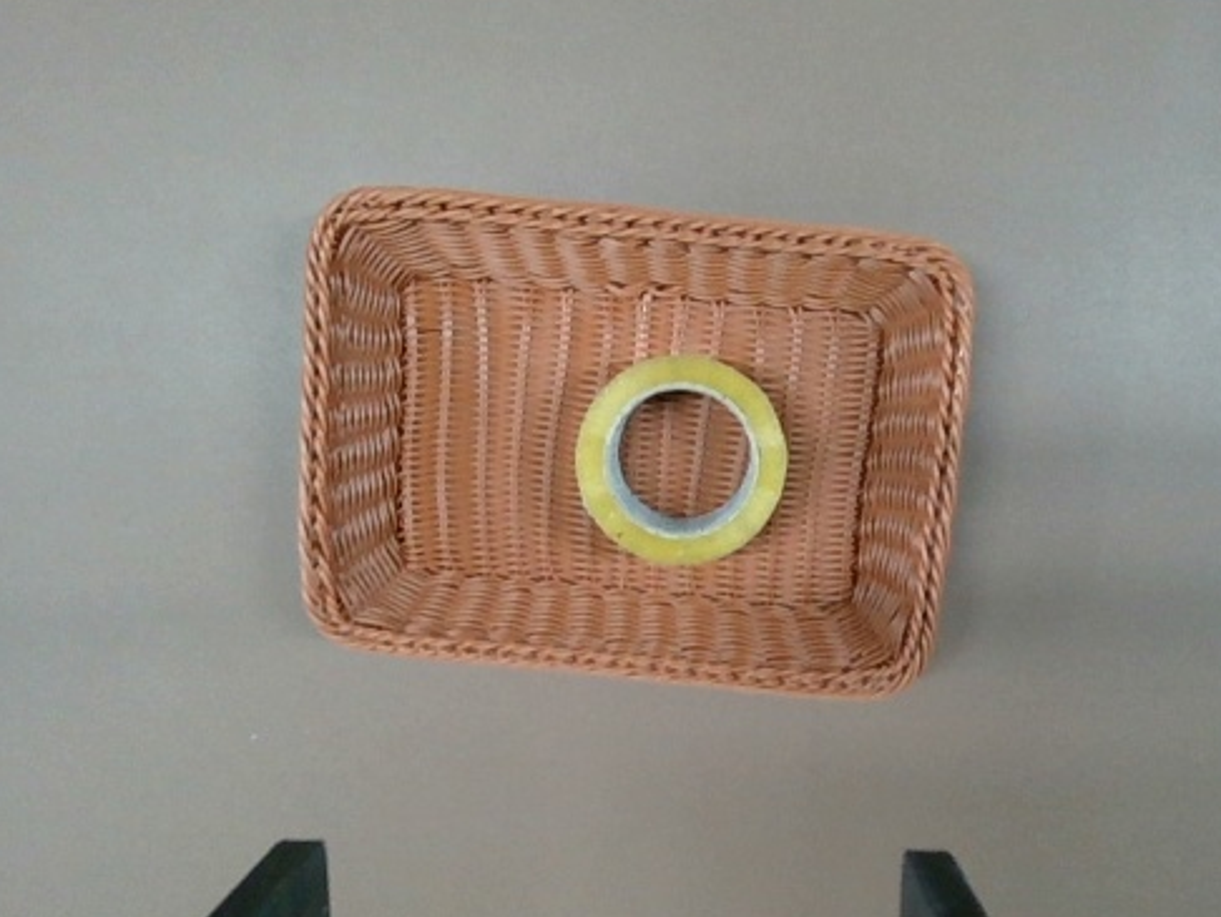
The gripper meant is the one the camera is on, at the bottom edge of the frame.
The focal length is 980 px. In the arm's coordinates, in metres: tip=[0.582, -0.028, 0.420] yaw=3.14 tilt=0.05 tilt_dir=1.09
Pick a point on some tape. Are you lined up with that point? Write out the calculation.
Tape: at (682, 463)
Spot straight below the gripper: (674, 562)
Error right in the image ~ 0.005 m
Error up in the image ~ 0.051 m
Image right, in the arm's axes = (cos(yaw), sin(yaw)) = (cos(3.14), sin(3.14)) = (-1.000, 0.002)
Image up, in the arm's axes = (-sin(yaw), cos(yaw)) = (-0.002, -1.000)
Move = error right * image right + error up * image up = 0.005 * (-1.000, 0.002) + 0.051 * (-0.002, -1.000) = (-0.005, -0.051) m
New position = tip + move = (0.582, -0.028) + (-0.005, -0.051) = (0.577, -0.079) m
Length of the move = sqrt((-0.005)**2 + (-0.051)**2) = 0.051 m
Lined up (within 0.02 m)? 0.051 >= 0.02, so no
